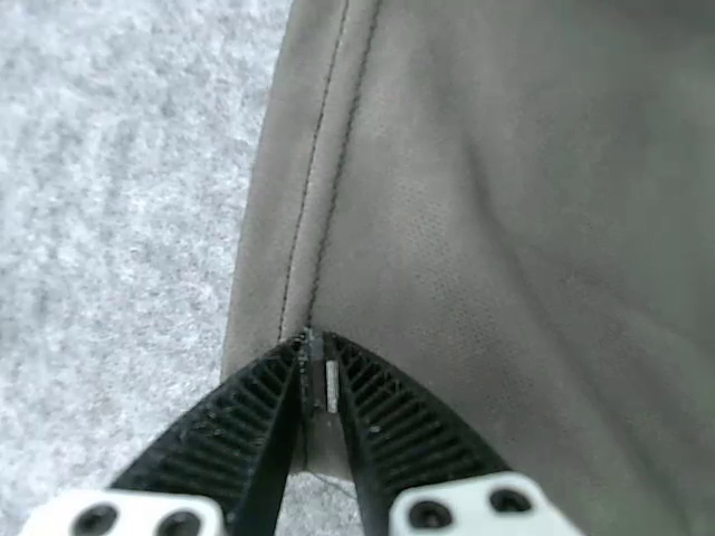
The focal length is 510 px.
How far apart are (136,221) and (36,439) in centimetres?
6.3

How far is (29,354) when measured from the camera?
0.127m

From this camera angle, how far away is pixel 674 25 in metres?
0.115

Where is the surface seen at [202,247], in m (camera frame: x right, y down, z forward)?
(-0.034, -0.004, 0.124)

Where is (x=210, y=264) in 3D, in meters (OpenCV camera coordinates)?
(-0.033, 0.000, 0.125)

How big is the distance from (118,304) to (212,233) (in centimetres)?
2.9

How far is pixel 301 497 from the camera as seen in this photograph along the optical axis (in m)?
0.138

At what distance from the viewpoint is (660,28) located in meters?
0.115

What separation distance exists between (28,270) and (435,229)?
9.8 cm

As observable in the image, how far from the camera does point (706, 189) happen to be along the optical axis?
12.2cm

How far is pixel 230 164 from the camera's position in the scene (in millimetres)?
121

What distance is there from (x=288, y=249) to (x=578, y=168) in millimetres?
71

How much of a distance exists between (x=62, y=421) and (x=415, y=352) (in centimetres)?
9.1

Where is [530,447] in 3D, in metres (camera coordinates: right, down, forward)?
(0.047, 0.047, 0.129)

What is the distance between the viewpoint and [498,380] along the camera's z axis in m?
0.125

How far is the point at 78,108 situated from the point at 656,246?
0.139 m

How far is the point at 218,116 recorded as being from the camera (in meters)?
0.119

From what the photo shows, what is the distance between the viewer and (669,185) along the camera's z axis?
0.120 meters
